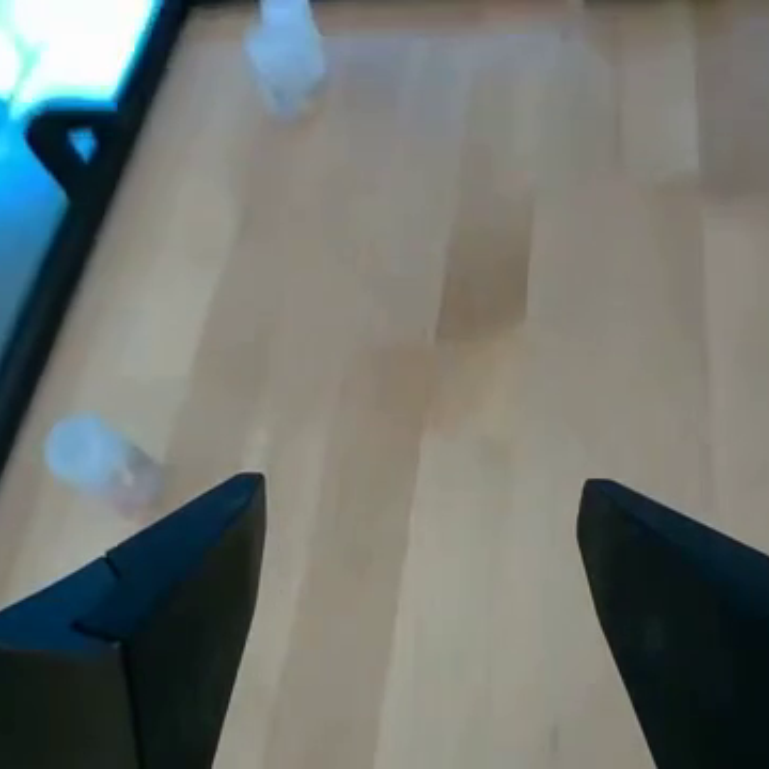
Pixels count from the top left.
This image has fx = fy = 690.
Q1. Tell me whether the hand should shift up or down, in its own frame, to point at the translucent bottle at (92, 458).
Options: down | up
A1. down

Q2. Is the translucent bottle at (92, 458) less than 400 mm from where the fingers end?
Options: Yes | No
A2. Yes

